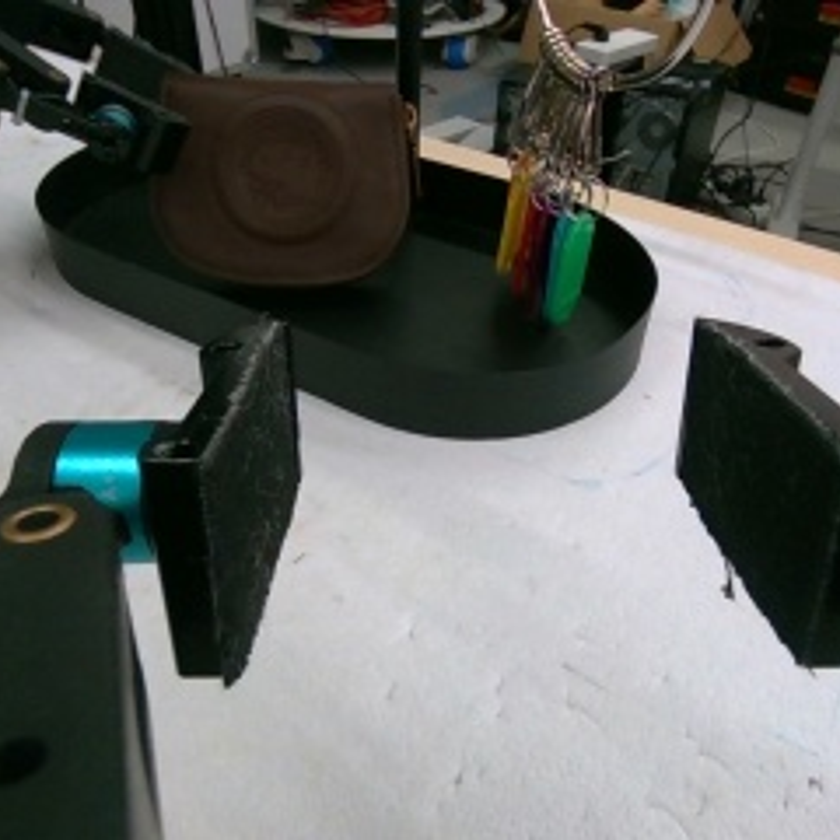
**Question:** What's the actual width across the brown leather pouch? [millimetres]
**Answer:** 101 millimeters

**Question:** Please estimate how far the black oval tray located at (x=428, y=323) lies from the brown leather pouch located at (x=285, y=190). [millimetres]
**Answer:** 80 millimeters

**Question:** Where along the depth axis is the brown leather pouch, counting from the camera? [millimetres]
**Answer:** 307 millimeters

